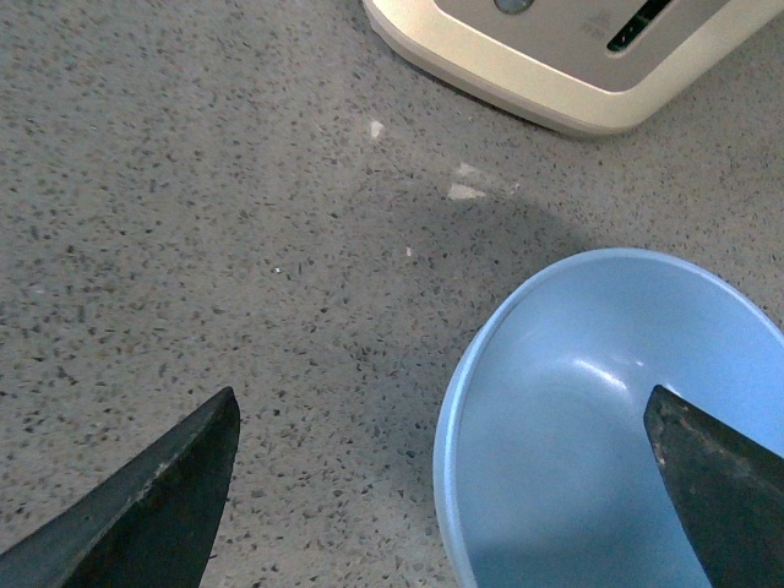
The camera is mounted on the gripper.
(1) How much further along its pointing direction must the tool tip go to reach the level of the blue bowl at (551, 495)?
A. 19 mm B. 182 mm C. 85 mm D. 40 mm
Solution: D. 40 mm
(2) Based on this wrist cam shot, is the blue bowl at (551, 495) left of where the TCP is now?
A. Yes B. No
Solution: B. No
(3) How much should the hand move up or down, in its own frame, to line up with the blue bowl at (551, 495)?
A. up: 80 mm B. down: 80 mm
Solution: B. down: 80 mm
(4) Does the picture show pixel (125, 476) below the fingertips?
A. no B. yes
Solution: B. yes
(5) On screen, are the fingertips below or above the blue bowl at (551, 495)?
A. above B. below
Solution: A. above
